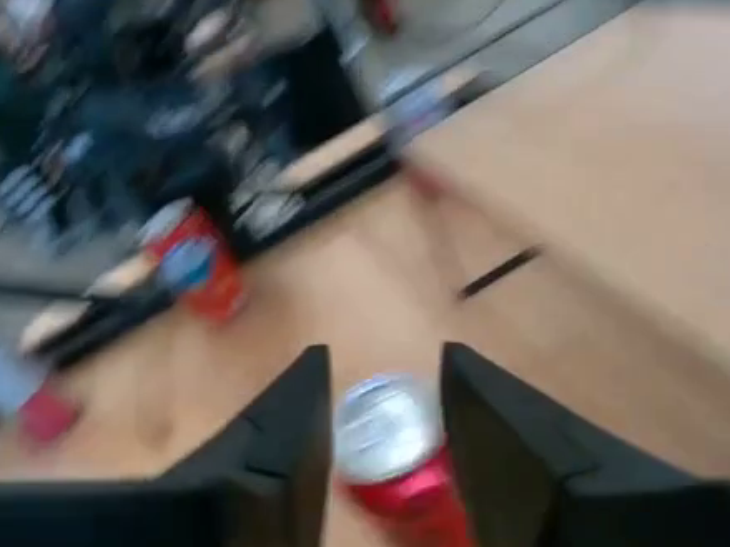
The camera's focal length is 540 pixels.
The distance between the lens and pixel [526, 112] is 34.2 centimetres.
The vector from pixel [448, 42] to pixel [197, 190] has a length of 297.9 centimetres.
In camera coordinates, pixel [115, 157] has a depth of 39.3 centimetres.
